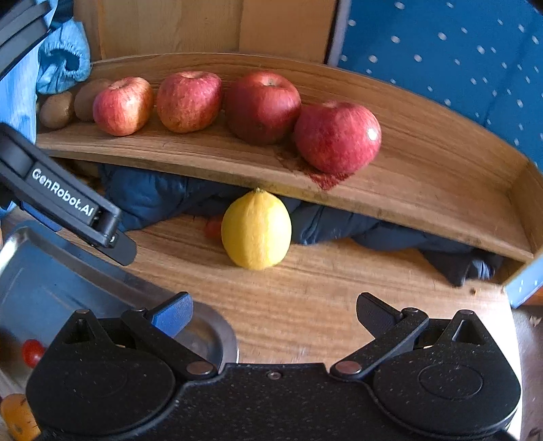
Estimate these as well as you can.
Width of the lemon please. Use cm.
5.6
What's the length of the vector from the kiwi @ (85,97) to the lemon @ (255,228) (cm)?
26.0
